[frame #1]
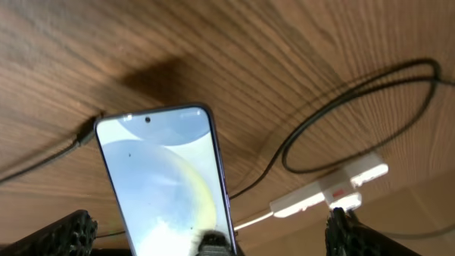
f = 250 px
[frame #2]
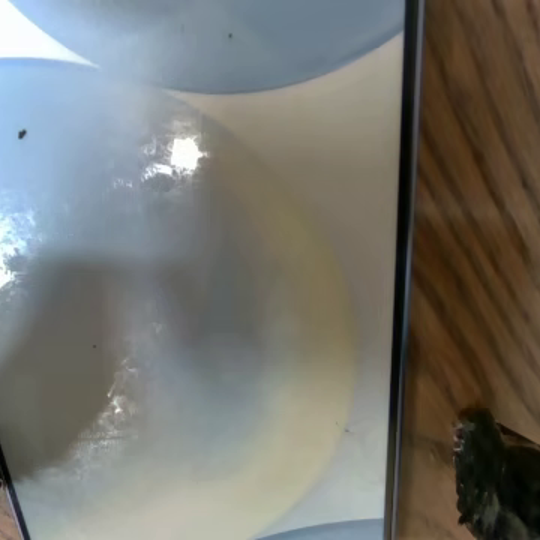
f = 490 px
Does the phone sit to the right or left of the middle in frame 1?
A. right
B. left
B
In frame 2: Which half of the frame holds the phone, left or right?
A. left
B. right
A
